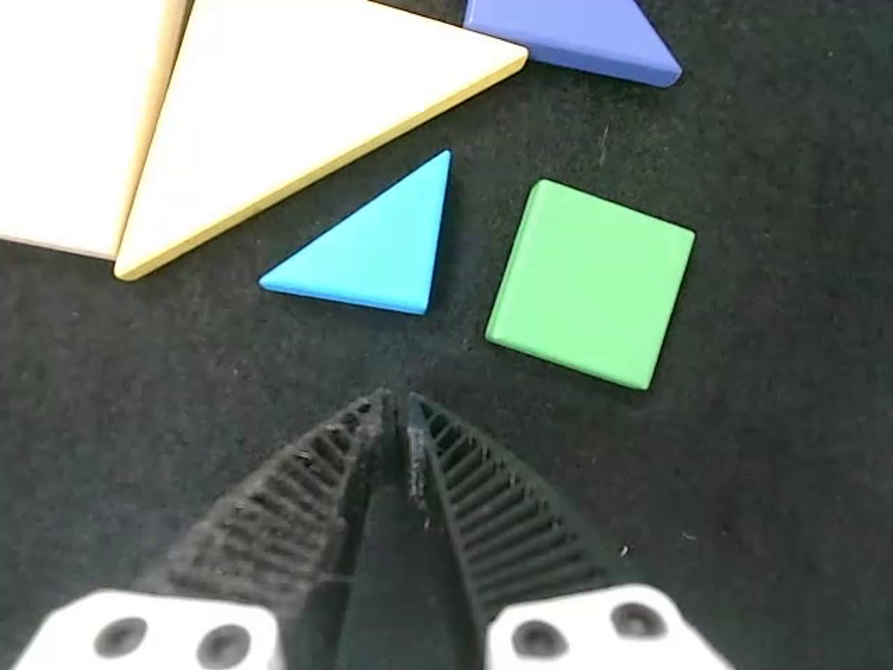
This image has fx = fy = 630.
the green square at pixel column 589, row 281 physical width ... 4 cm
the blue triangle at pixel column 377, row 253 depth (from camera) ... 13 cm
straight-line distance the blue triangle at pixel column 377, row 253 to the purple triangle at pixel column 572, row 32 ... 6 cm
